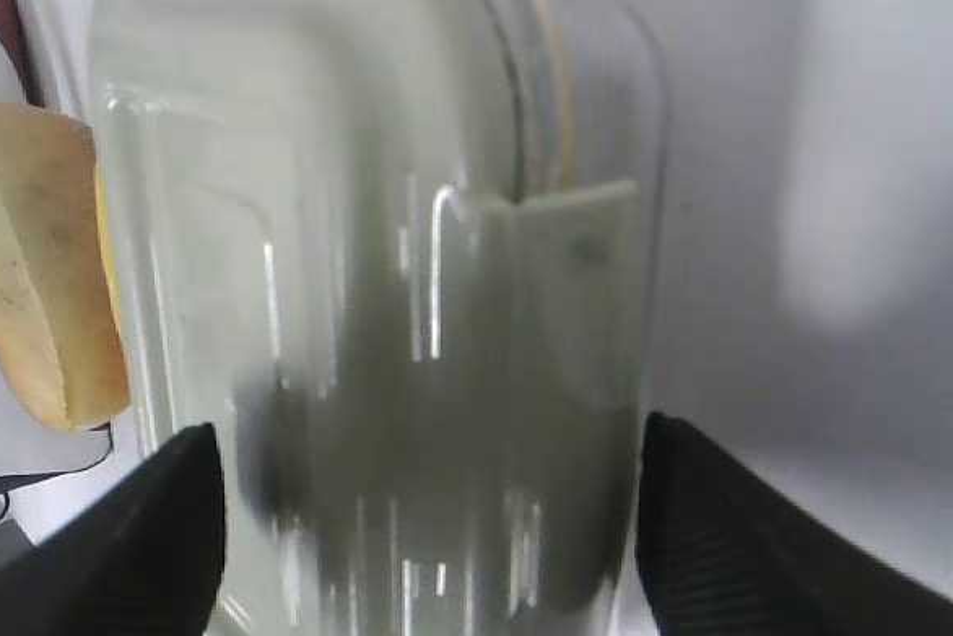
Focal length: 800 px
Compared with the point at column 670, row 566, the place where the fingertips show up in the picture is higher.
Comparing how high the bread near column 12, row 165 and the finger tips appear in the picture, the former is higher.
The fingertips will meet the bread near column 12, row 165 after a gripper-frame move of 131 millimetres to the left, 8 millimetres up and 159 millimetres forward.
